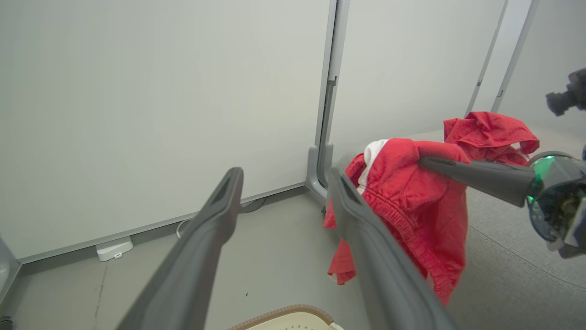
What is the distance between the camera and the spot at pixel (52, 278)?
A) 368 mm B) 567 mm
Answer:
B)
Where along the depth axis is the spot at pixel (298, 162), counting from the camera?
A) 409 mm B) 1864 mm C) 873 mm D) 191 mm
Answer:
C)
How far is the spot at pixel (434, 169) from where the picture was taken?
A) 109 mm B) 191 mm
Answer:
B)
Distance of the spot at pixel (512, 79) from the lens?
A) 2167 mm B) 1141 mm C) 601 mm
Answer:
B)
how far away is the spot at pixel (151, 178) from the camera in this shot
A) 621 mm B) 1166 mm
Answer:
A)
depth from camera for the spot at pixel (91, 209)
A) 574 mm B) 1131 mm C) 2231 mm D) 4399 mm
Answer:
A)
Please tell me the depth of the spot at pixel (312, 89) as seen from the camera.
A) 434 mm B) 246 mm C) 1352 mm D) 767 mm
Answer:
D)
